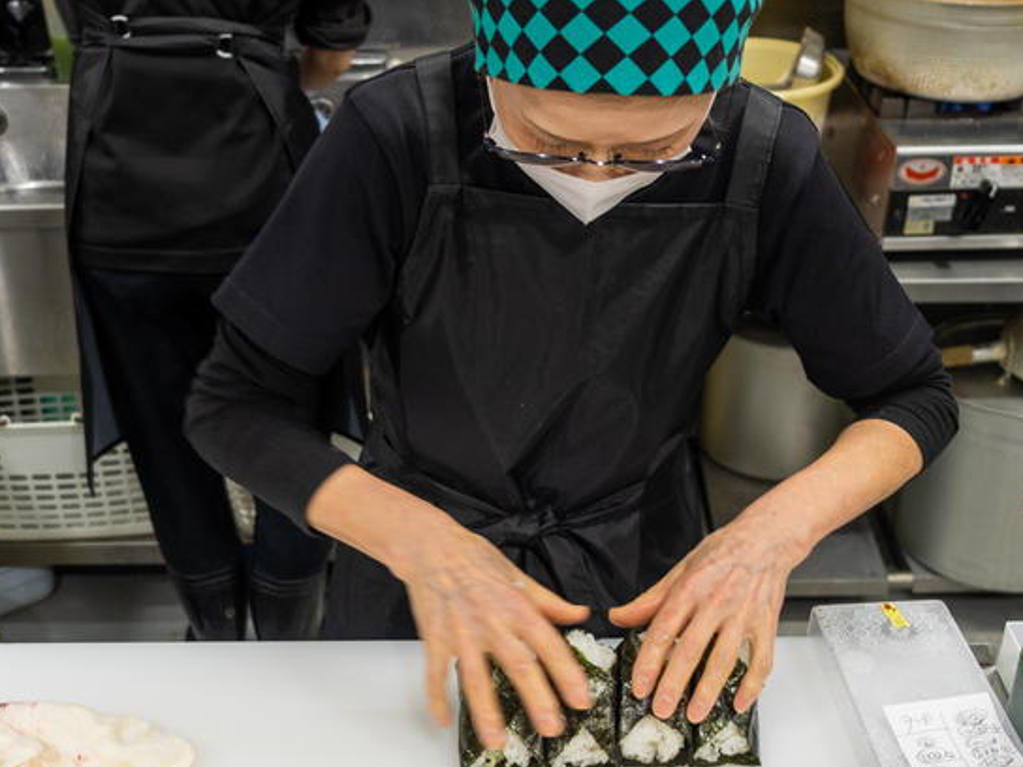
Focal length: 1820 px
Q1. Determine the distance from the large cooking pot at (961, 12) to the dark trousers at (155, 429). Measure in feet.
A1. 3.3 feet

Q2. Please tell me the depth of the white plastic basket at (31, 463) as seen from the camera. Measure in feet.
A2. 7.5 feet

